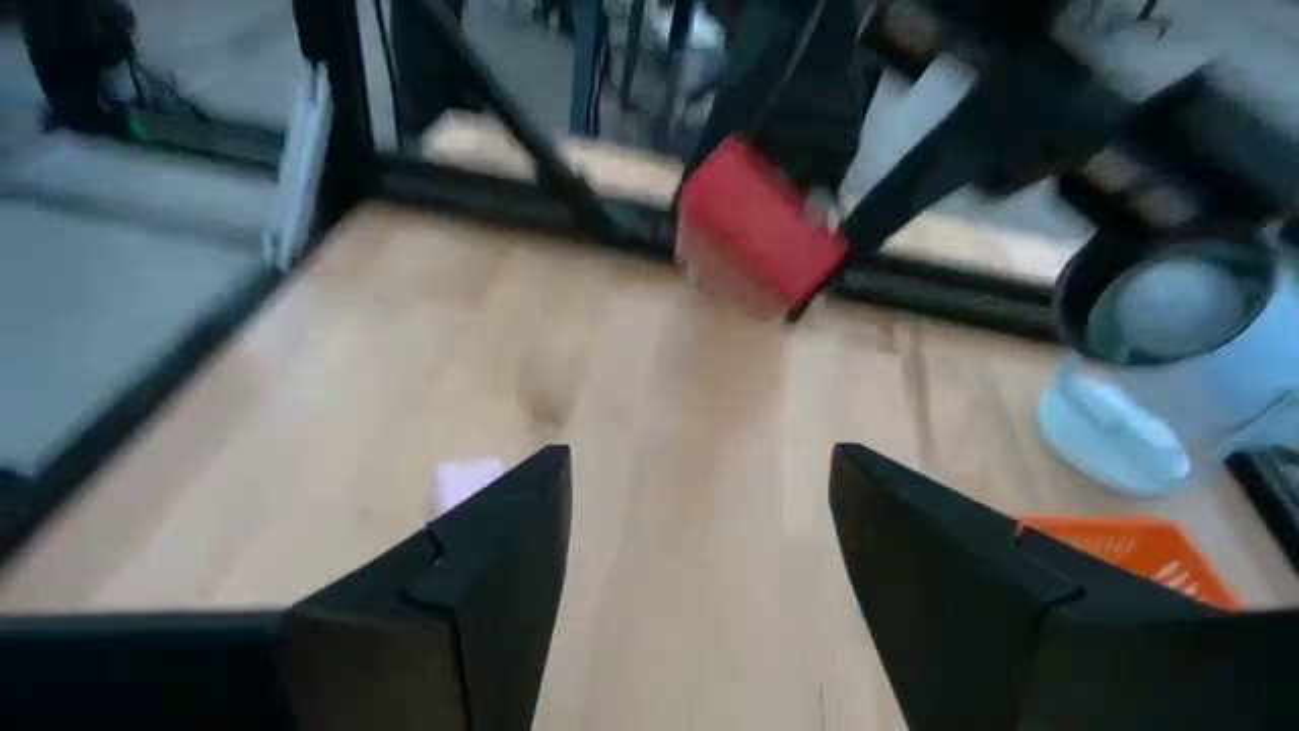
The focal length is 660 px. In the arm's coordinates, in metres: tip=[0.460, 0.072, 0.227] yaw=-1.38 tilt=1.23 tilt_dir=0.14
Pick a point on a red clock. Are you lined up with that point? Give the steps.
Red clock: at (758, 224)
Spot straight below the gripper: below the image
Error right in the image: about 0.011 m
Error up in the image: about 0.055 m
Image right, in the arm's axes = (cos(yaw), sin(yaw)) = (cos(-1.38), sin(-1.38)) = (0.190, -0.982)
Image up, in the arm's axes = (-sin(yaw), cos(yaw)) = (0.982, 0.190)
Move = error right * image right + error up * image up = 0.011 * (0.190, -0.982) + 0.055 * (0.982, 0.190) = (0.056, 0.000) m
New position = tip + move = (0.460, 0.072) + (0.056, 0.000) = (0.516, 0.072) m
Distance to move = sqrt(0.056^2 + 0.000^2) = 0.056 m
Lined up (within 0.02 m)? 0.056 >= 0.02, so no
